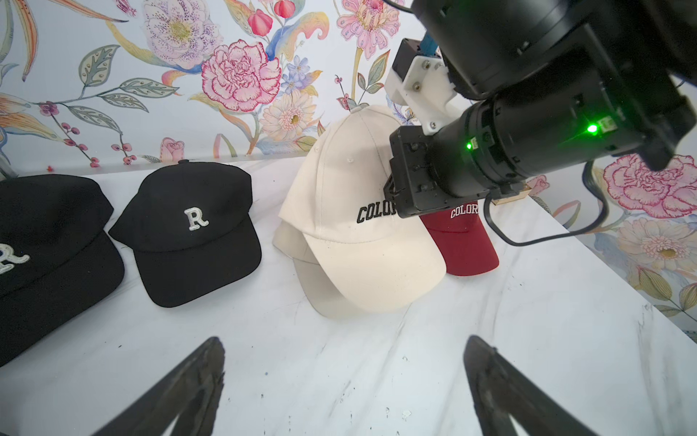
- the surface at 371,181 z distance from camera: 29 centimetres
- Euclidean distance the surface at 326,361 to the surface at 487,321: 28 centimetres
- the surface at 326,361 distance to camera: 33 centimetres
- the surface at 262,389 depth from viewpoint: 30 centimetres
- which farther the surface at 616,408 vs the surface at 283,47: The surface at 283,47
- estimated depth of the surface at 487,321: 41 centimetres
